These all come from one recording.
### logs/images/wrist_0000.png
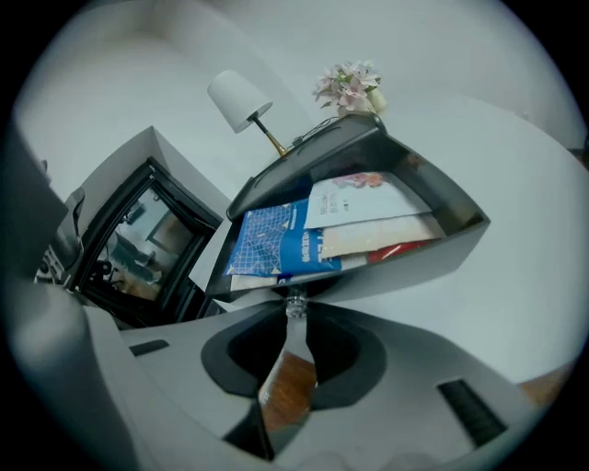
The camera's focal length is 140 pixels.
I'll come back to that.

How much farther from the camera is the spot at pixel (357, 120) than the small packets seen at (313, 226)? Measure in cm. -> 3.1 cm.
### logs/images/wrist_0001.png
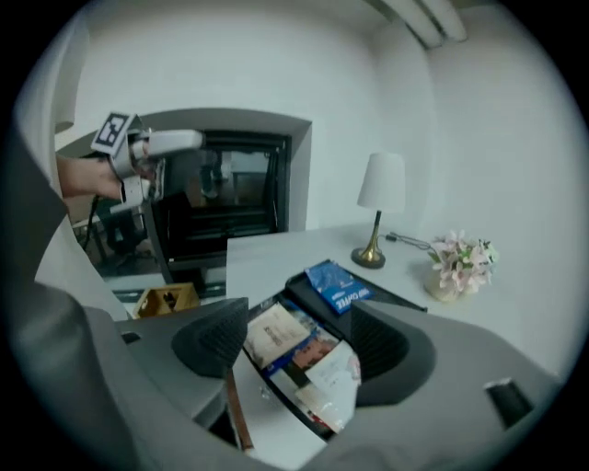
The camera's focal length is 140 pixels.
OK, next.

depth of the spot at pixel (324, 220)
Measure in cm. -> 81.8 cm.
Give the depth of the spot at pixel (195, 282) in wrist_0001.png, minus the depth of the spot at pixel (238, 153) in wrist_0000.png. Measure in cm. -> 32.5 cm.
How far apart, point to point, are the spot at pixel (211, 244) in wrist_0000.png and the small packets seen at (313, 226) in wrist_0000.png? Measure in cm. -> 53.0 cm.
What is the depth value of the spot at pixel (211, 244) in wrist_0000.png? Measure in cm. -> 50.5 cm.
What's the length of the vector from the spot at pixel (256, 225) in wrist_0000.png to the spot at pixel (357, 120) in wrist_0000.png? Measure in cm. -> 18.8 cm.
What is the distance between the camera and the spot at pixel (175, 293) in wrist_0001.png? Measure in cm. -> 78.6 cm.
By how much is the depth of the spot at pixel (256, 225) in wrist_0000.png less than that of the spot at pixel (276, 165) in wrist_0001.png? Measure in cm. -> 73.8 cm.
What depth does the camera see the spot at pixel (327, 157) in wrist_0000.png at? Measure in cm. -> 13.0 cm.
